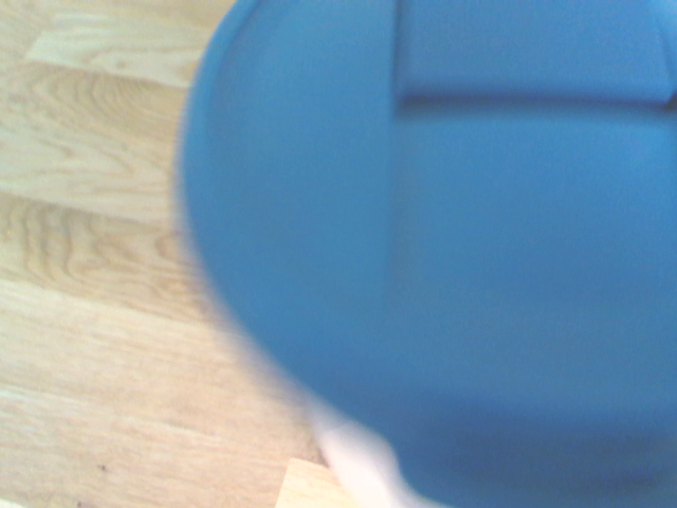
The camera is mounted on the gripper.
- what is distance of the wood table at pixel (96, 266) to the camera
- 13.8 inches
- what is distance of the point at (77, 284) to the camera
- 13.6 inches
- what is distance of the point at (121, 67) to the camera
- 16.7 inches
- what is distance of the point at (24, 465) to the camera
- 11.8 inches
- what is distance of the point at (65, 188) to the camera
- 14.8 inches
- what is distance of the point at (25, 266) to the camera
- 13.9 inches
